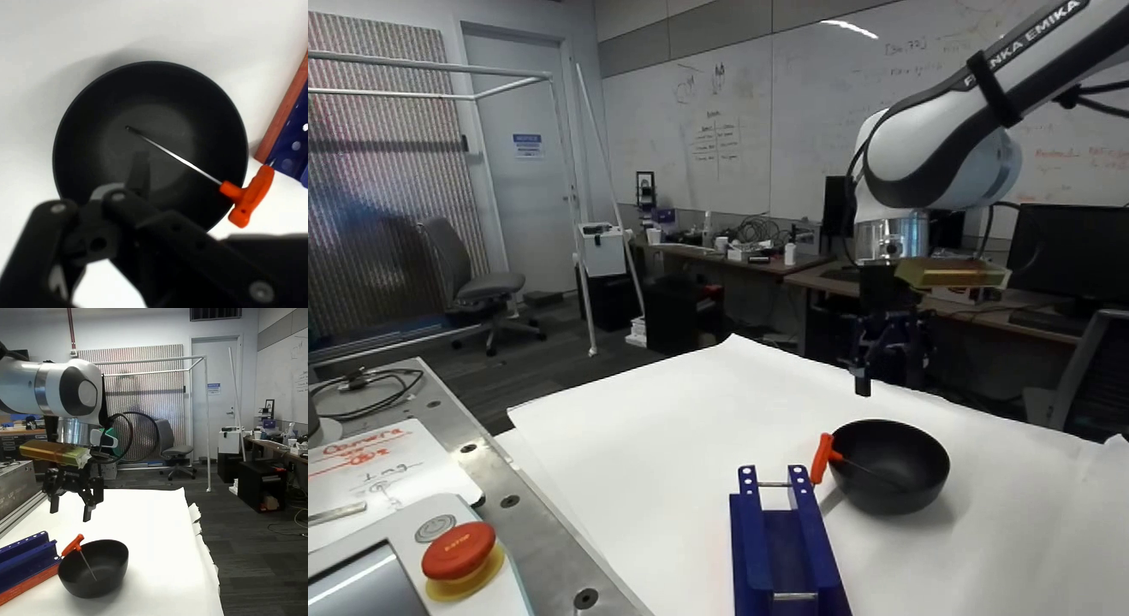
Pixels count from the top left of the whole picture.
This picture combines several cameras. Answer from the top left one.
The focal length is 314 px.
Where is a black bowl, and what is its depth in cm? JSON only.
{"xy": [149, 88], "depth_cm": 33.7}
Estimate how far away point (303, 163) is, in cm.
34.5
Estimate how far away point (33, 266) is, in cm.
7.9
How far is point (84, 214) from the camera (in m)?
0.108
